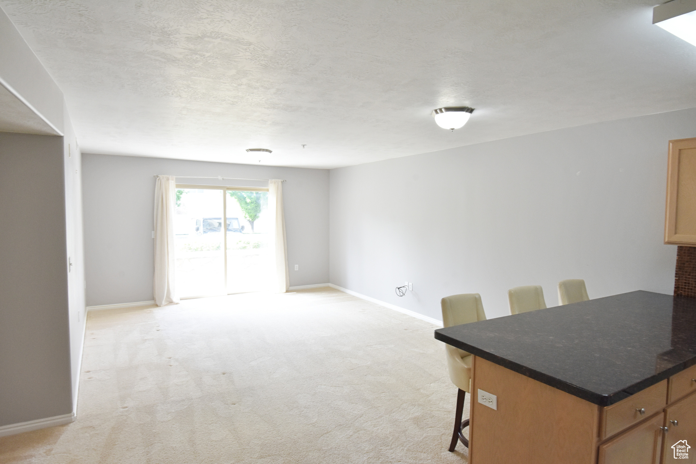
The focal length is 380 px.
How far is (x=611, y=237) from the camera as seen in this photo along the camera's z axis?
3.50 m

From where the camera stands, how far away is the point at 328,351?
4.27 meters

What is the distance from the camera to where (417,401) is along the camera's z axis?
3131mm

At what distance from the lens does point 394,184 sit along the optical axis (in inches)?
240

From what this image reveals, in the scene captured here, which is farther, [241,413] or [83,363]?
[83,363]

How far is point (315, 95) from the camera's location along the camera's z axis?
9.21ft

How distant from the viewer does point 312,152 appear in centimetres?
556

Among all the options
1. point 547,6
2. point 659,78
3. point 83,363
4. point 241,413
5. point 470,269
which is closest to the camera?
point 547,6

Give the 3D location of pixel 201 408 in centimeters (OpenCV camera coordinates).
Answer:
(-116, 139, 304)

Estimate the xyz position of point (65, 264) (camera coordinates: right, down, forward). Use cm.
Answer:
(-205, 23, 280)

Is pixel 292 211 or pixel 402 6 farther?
pixel 292 211

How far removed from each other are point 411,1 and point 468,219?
12.0 ft

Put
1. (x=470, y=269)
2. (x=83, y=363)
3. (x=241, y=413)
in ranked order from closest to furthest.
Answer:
(x=241, y=413) → (x=83, y=363) → (x=470, y=269)

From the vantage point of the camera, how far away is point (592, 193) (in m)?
3.63

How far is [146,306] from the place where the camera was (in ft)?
20.5

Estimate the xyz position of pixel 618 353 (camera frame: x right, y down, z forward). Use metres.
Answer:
(1.24, 0.56, 1.77)

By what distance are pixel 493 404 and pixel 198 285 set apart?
6178mm

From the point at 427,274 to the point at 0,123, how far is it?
4709 mm

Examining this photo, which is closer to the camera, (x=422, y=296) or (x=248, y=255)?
(x=422, y=296)

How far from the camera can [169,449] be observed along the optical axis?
2.51 metres

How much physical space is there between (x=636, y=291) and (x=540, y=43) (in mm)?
2509

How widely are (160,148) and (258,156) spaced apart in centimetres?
132

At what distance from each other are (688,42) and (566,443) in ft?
6.26
